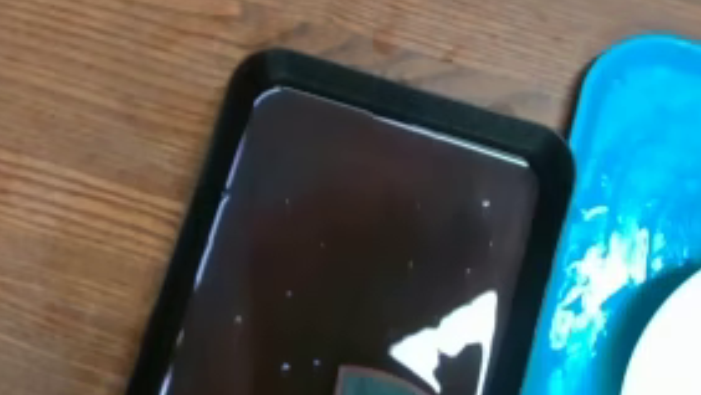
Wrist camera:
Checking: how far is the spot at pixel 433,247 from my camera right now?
It's roughly 44.2 cm from the lens.
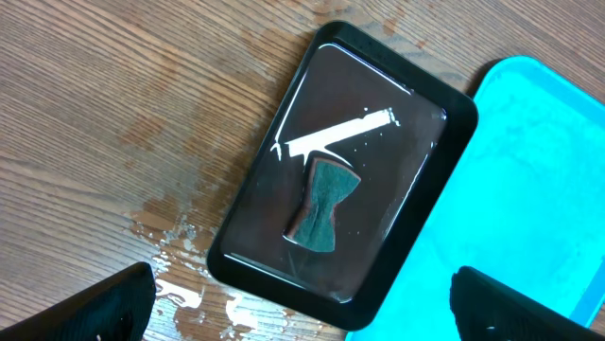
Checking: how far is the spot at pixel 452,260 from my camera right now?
It's roughly 37.2 cm from the lens.
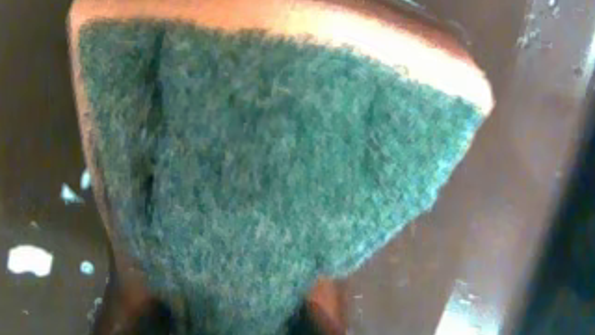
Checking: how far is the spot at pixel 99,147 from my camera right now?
It's roughly 7.4 cm from the lens.
